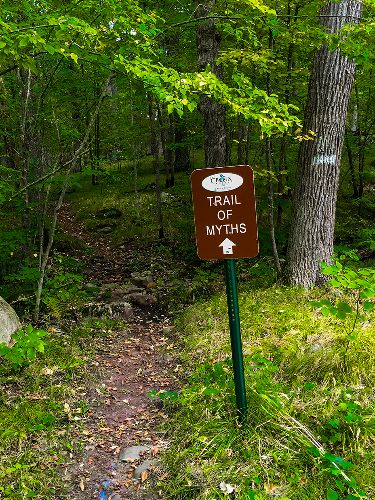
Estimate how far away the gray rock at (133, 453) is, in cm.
359.6
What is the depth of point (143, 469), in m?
3.371
